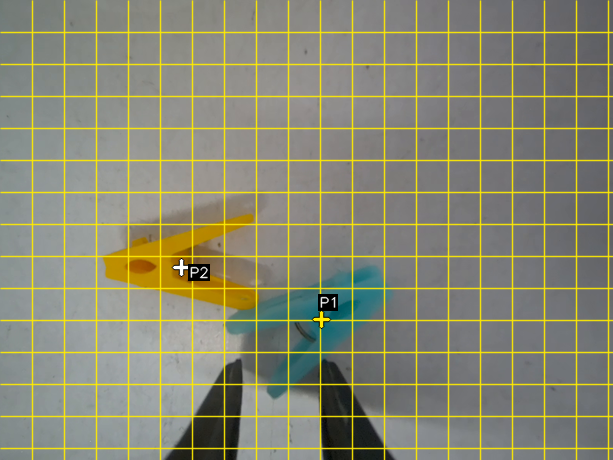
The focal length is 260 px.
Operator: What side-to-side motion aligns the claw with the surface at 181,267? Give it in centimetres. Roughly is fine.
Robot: left: 4 cm
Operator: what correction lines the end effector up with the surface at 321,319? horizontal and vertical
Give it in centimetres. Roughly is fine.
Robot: right: 1 cm, then up: 2 cm
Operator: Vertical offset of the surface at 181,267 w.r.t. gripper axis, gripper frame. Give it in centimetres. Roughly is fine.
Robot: up: 4 cm
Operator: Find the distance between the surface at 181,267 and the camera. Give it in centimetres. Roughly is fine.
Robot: approximately 9 cm
